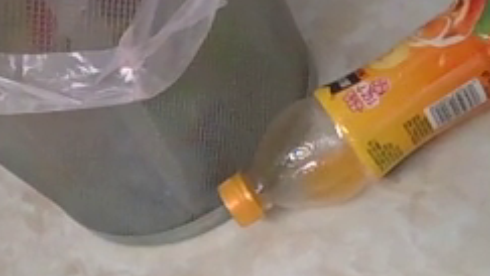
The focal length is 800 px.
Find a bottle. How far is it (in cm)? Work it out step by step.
Position in the image: (488, 49)
Edges: (358, 71), (411, 152)
Apparent size = sqrt((411 - 358)**2 + (152 - 71)**2) = 97 px
Physical size ~ 5.4 cm
Distance = focal length * physical size / apparent size = 800 * 5.4 / 97 = 44.5 cm
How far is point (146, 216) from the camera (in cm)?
50.7
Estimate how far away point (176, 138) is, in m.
0.45
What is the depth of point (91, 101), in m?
0.37
